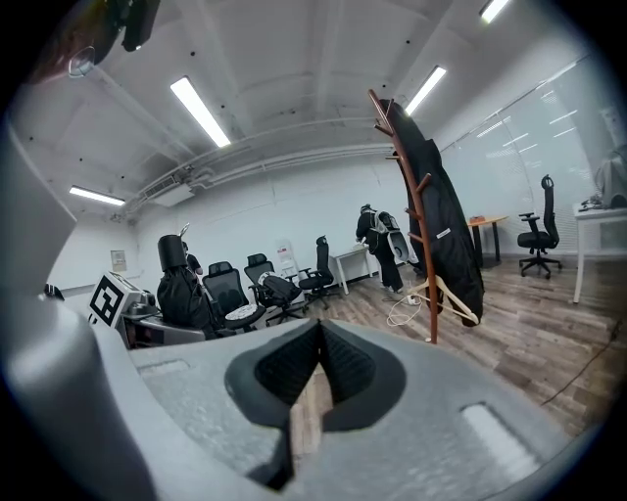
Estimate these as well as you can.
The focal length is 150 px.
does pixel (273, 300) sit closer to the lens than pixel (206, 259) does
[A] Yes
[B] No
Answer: [A] Yes
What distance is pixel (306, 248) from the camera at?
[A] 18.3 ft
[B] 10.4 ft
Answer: [B] 10.4 ft
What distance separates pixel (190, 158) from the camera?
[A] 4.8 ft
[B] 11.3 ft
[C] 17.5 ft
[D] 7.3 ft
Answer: [D] 7.3 ft
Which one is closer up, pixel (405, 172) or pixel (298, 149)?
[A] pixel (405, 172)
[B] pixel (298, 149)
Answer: [A] pixel (405, 172)
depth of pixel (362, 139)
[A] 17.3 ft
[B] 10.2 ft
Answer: [B] 10.2 ft
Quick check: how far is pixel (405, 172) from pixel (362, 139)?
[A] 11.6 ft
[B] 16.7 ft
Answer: [A] 11.6 ft
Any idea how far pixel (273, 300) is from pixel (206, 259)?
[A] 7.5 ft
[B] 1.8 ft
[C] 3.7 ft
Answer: [A] 7.5 ft
